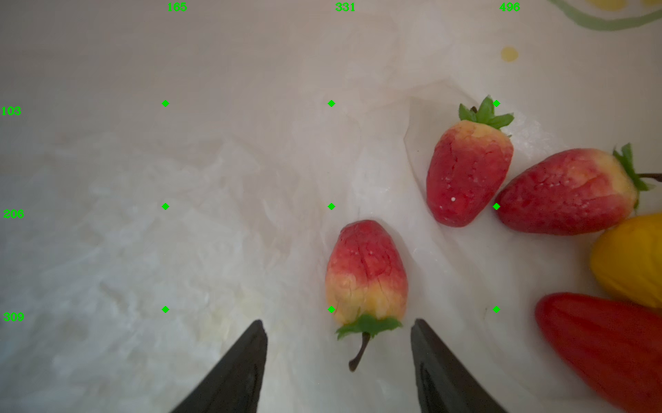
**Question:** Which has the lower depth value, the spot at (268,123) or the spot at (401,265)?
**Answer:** spot at (401,265)

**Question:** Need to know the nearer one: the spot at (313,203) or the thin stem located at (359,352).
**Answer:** thin stem located at (359,352)

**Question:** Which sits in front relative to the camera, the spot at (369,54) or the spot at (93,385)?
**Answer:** spot at (93,385)

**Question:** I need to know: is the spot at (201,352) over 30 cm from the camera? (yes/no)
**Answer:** no

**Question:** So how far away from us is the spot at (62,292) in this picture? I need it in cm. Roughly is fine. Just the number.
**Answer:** 19

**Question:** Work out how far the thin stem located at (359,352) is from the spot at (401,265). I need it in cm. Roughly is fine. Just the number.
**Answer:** 6

